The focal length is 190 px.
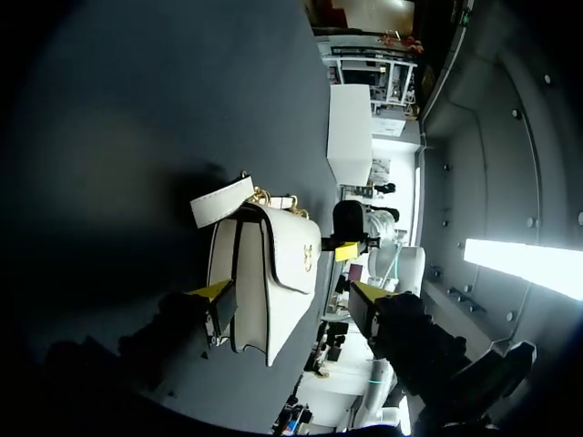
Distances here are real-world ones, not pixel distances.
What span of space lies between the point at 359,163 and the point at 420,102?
4.807m

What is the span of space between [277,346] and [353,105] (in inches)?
27.87

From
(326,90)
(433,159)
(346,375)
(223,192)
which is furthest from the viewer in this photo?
(433,159)

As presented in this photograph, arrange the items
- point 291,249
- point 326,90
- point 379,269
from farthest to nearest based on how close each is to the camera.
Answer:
point 326,90, point 379,269, point 291,249

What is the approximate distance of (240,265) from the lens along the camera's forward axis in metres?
0.142

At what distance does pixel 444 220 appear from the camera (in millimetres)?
3702

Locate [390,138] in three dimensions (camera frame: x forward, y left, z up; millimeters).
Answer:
(4385, -2657, 2096)

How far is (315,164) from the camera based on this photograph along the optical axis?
471 millimetres

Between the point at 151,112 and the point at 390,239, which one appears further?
the point at 390,239

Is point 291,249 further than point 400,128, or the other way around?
point 400,128

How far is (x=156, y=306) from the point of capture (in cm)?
9.8

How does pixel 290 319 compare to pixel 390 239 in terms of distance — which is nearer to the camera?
pixel 290 319

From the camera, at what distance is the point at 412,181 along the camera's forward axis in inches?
185.05

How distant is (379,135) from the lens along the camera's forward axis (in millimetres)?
4456

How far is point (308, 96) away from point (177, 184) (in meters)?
0.365

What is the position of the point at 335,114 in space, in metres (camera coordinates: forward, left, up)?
(0.590, -0.154, 0.356)

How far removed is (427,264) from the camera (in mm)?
4040

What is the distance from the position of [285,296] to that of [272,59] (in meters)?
0.290

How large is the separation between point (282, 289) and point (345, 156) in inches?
20.46

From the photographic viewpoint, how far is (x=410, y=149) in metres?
4.578

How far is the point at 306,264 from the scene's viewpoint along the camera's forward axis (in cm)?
21.7

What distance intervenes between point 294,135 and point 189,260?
265mm

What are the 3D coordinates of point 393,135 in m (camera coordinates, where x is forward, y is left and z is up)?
(4.240, -2.676, 2.150)
